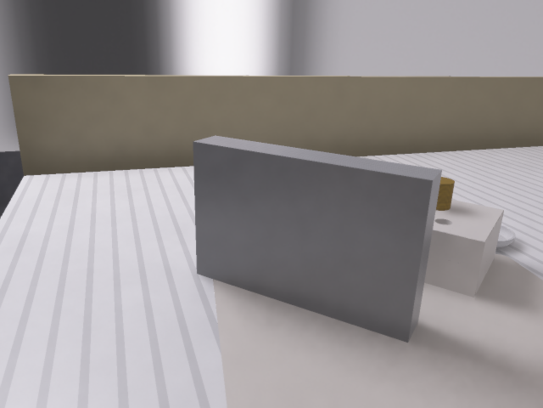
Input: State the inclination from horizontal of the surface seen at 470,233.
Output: ~1 deg.
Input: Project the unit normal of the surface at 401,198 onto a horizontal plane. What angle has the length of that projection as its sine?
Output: ~90 deg.
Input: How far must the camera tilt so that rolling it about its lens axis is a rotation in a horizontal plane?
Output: ~70 deg.
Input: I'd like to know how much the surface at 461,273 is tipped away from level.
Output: ~90 deg.
